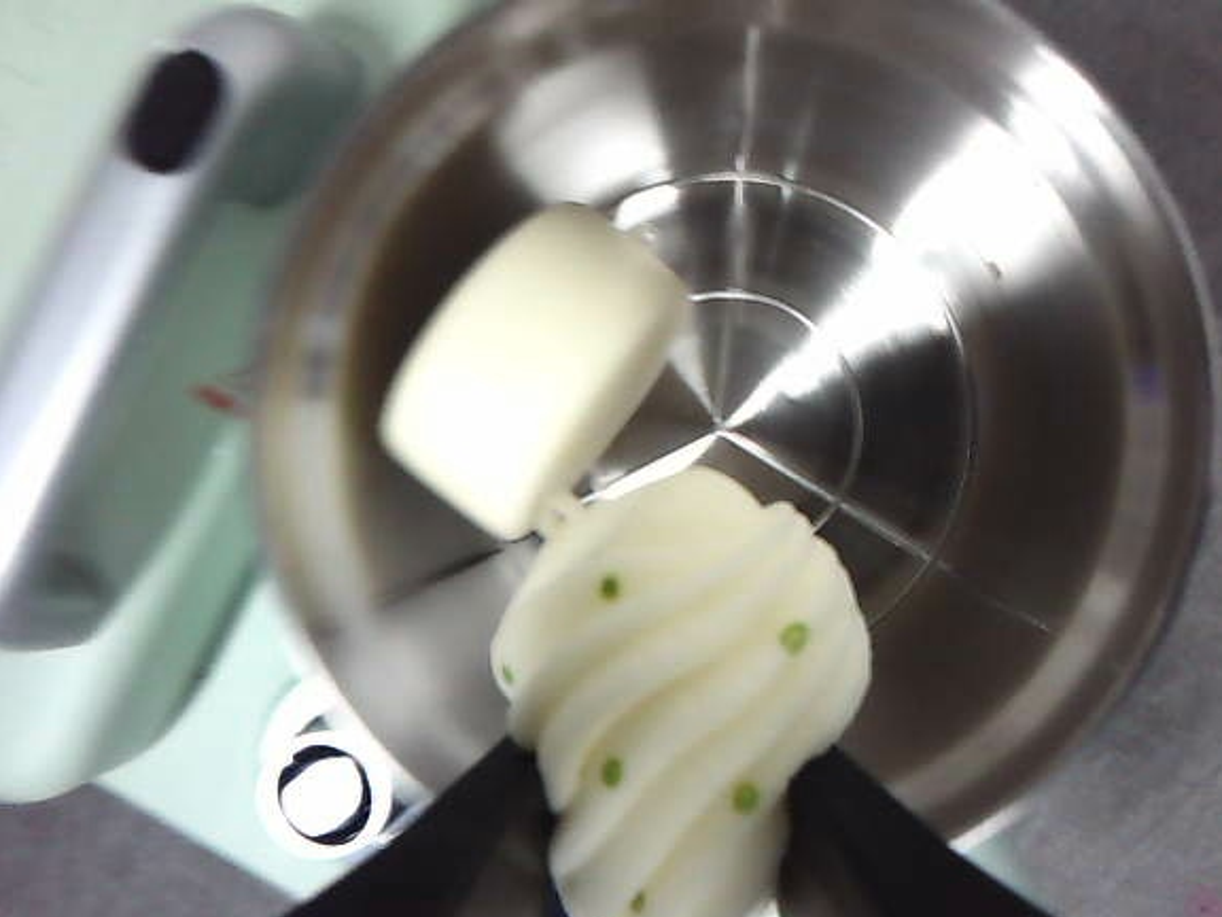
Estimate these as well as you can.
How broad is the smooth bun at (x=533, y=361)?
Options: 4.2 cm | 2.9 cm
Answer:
4.2 cm
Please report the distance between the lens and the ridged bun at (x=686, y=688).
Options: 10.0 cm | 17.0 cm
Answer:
10.0 cm
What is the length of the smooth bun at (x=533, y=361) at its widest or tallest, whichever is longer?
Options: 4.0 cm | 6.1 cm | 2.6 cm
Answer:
6.1 cm
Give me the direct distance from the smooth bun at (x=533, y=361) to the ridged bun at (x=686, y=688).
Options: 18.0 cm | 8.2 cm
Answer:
8.2 cm
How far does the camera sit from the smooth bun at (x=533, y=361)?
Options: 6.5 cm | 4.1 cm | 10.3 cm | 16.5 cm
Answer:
16.5 cm
